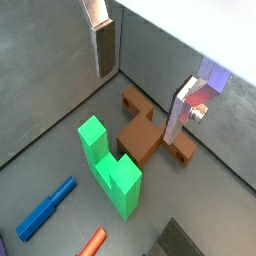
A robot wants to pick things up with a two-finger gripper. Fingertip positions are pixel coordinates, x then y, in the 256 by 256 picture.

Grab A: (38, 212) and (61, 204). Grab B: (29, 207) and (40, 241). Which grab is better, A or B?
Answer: B

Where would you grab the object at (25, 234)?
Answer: [[45, 196], [57, 219]]

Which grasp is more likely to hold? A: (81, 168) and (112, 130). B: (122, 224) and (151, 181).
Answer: A

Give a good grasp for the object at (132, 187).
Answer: [[100, 201], [129, 153]]

